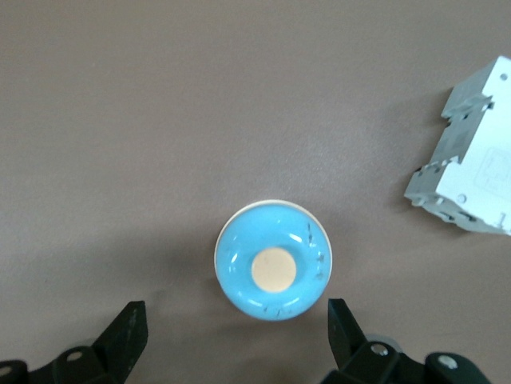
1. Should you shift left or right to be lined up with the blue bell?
right
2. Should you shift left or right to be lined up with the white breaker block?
right
